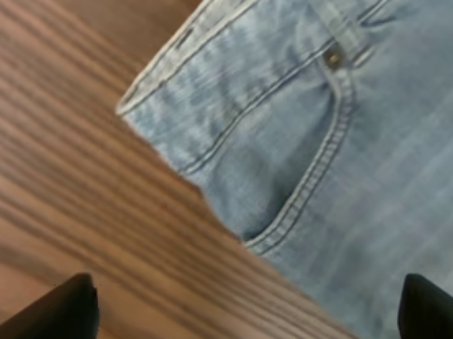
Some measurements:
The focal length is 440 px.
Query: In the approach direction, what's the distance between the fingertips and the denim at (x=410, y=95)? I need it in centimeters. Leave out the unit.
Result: 13.2
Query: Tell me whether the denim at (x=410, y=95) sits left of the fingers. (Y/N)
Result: N.
